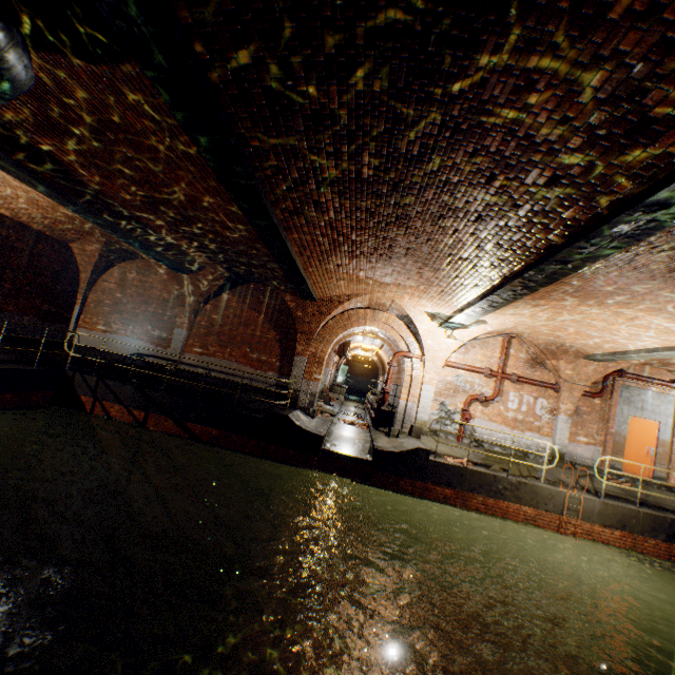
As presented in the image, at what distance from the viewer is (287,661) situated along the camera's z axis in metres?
8.12

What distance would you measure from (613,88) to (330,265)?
6496 millimetres

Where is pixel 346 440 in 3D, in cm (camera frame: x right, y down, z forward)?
(31, 358, 1176)

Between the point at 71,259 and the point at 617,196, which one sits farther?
the point at 71,259

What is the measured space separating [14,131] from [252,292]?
8598 millimetres

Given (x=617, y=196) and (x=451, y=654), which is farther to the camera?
(x=451, y=654)

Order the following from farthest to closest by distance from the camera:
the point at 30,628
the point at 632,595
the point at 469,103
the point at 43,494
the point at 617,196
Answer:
the point at 43,494 > the point at 632,595 > the point at 30,628 > the point at 617,196 > the point at 469,103

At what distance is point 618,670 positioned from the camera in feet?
30.7

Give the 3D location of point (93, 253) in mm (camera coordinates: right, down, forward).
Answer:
(-9529, -3272, 13172)

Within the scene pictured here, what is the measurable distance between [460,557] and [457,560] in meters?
0.13

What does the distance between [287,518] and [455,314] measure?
26.6ft

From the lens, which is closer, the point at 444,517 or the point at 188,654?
the point at 188,654

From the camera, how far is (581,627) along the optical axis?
972 cm

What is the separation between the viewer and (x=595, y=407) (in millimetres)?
12516

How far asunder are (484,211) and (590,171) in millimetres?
1476

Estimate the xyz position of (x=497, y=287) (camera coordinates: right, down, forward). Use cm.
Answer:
(330, -104, 697)

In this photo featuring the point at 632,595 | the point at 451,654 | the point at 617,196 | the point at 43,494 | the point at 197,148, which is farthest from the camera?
the point at 43,494

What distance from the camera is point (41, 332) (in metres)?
12.7

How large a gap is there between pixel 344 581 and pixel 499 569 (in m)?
4.65

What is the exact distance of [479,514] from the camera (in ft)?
33.0

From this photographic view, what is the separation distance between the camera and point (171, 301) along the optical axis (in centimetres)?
1395

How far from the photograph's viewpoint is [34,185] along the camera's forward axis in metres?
6.93

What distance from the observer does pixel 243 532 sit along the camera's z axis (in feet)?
34.6
